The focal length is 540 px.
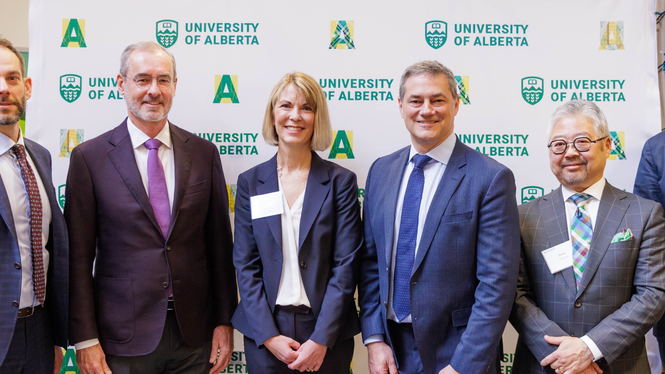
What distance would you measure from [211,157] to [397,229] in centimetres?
89

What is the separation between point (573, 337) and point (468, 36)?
154cm

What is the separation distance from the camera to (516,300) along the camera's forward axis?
78.1 inches

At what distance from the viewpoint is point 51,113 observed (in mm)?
2774

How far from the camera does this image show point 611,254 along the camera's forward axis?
1861 mm

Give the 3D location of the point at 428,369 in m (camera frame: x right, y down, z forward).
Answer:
(0.35, 0.66, 1.88)

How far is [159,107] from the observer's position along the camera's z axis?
7.32ft

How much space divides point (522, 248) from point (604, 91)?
45.0 inches

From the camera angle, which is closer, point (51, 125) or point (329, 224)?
point (329, 224)

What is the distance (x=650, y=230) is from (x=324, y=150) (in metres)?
1.29

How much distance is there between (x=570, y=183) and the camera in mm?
1972

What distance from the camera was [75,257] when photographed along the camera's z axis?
2.09 metres

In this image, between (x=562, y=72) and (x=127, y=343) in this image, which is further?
(x=562, y=72)

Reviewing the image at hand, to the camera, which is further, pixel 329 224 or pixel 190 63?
pixel 190 63

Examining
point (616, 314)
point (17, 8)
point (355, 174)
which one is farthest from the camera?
point (17, 8)

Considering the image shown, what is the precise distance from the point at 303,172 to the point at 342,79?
0.71m

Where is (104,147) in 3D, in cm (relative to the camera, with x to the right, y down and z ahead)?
(-91, -16, 221)

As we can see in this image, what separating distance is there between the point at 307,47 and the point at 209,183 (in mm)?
914

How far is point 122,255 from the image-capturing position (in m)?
2.12

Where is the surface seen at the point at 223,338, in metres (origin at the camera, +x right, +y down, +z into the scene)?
(-0.47, 0.65, 2.27)

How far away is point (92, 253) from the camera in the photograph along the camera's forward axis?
214 centimetres

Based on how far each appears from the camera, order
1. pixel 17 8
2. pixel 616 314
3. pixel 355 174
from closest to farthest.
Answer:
pixel 616 314, pixel 355 174, pixel 17 8

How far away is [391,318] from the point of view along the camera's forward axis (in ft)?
6.55
